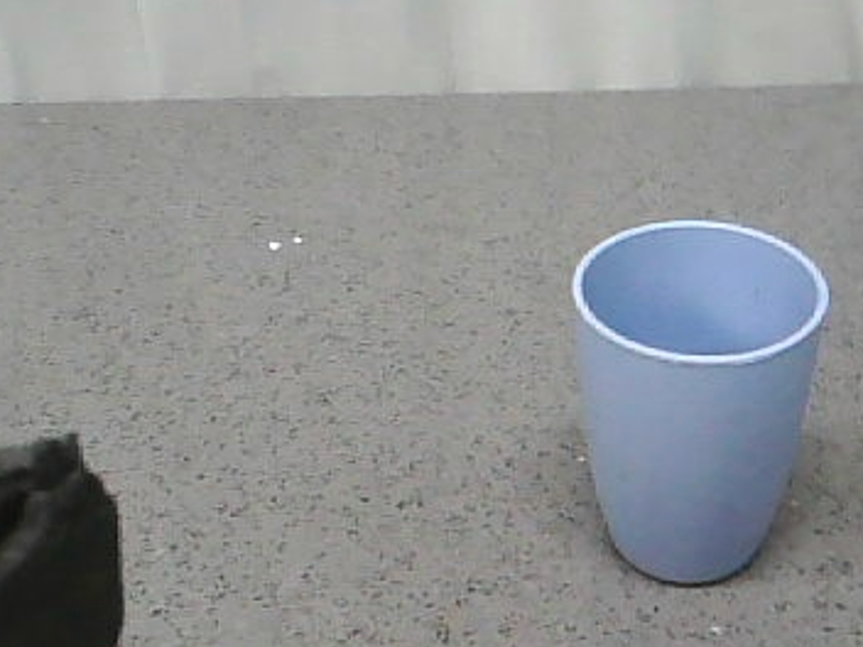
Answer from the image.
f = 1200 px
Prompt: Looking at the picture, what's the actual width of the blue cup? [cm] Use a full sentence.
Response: For the blue cup, the width is 7 cm.

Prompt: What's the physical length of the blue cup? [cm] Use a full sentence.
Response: Taking its longest dimension, the blue cup measures about 12 cm.

